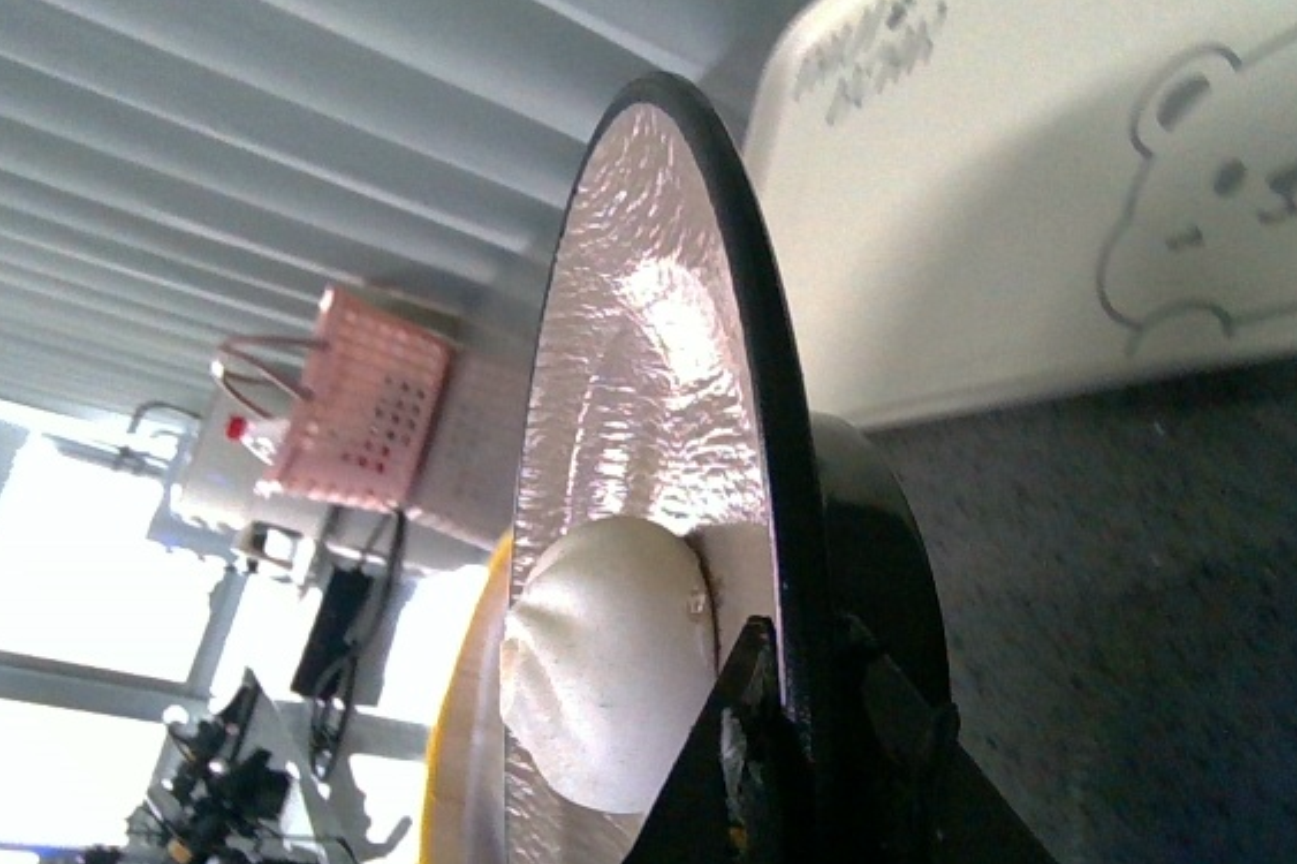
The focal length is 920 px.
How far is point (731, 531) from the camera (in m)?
0.17
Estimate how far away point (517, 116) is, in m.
0.80
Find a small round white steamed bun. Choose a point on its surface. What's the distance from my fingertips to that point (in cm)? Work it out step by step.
Where the fingertips would meet: pixel (777, 645), depth ≈ 10.0 cm
Small round white steamed bun: pixel (609, 630), depth ≈ 16.0 cm
Forward = object depth - fingertip depth = 16.0 - 10.0 = 6.0 cm
Right of the fingertips ≈ -2.5 cm
Down from the fingertips ≈ 1.1 cm
Straight-line distance = sqrt(forward^2 + right^2 + down^2) = sqrt(6.0^2 + (-2.5)^2 + 1.1^2) = 6.6 cm
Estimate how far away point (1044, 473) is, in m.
0.26
